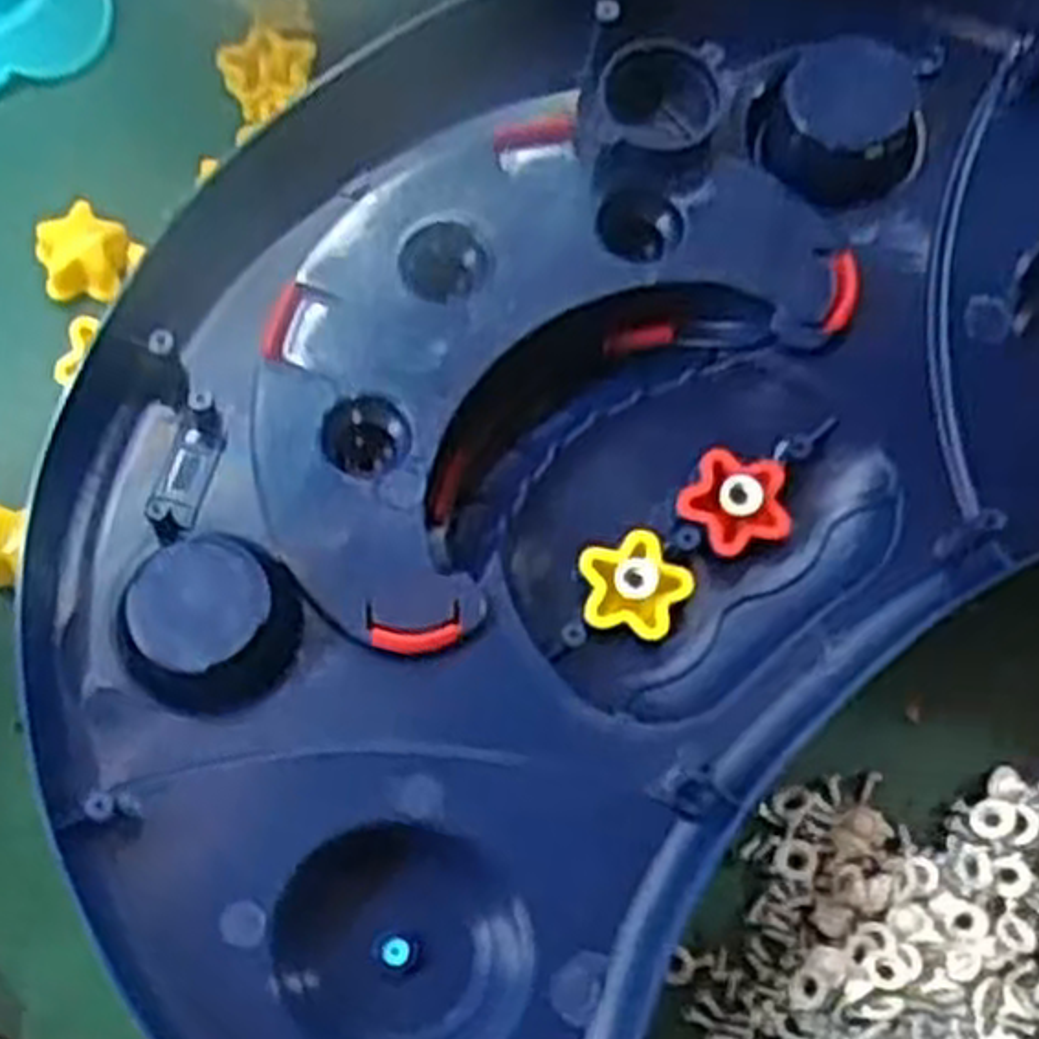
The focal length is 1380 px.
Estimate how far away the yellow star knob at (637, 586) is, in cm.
33.4
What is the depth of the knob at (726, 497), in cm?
33.8
